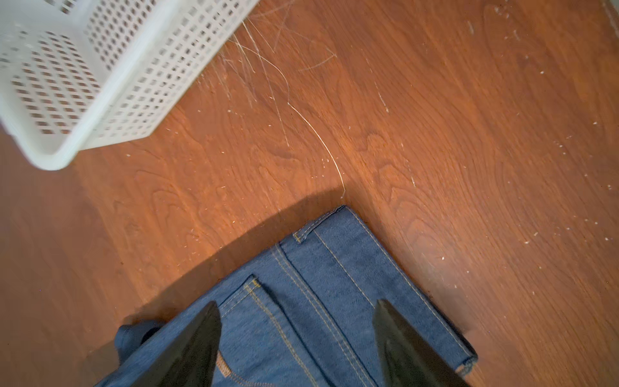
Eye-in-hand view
Operator: Find the gripper-frame vertical offset from the pointing axis to the white perforated basket seen at (x=140, y=84).
Robot: up by 7.8 cm
Operator: The gripper needs to line up with the white perforated basket seen at (x=140, y=84); what side-to-side move does that take?
Robot: left by 14.2 cm
Operator: Project the fingertip-to-white perforated basket seen at (x=140, y=84) vector onto the approach axis: how long is it?
Robot: 16.1 cm
